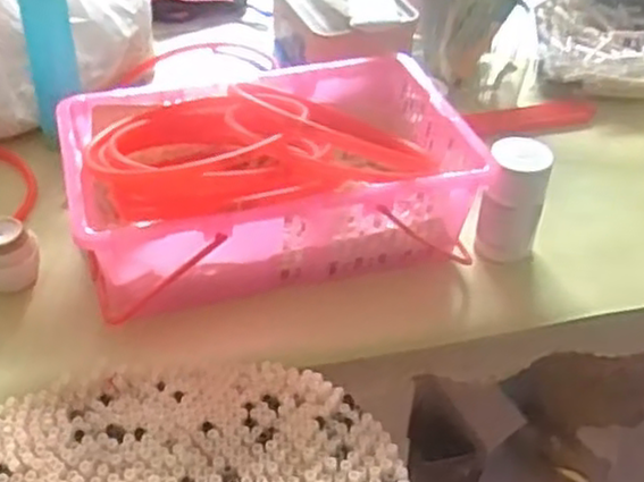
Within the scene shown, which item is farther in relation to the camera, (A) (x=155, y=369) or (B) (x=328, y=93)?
(B) (x=328, y=93)

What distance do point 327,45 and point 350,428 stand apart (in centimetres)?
43.5

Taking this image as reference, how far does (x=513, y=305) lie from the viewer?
68.5cm

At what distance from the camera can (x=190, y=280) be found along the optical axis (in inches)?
24.65

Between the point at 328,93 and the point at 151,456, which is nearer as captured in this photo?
the point at 151,456

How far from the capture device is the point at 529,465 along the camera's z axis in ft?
3.217

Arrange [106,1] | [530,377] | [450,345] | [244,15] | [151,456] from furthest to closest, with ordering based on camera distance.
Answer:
1. [244,15]
2. [530,377]
3. [106,1]
4. [450,345]
5. [151,456]

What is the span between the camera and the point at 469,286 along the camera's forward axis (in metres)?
0.695

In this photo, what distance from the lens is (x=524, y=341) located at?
2.216 ft

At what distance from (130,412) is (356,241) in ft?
0.747

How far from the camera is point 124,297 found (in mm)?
616

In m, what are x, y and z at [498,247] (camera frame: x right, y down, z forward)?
(0.147, 0.006, 0.714)

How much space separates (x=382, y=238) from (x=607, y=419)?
0.447m

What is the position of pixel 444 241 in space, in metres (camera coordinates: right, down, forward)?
(0.098, 0.000, 0.684)

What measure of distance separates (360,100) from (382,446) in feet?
1.220

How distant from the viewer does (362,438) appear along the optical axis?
21.32 inches

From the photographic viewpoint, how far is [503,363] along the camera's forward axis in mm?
679

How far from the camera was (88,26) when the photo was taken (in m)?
0.849

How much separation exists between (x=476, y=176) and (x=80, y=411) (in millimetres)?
345

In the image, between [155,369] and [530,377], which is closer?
[155,369]

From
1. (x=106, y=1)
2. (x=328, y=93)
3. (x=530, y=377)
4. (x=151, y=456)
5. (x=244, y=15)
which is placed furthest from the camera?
(x=244, y=15)

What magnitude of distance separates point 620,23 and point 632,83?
6.30 inches

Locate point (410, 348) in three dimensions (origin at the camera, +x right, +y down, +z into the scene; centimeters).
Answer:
(6.9, 8.5, 65.9)
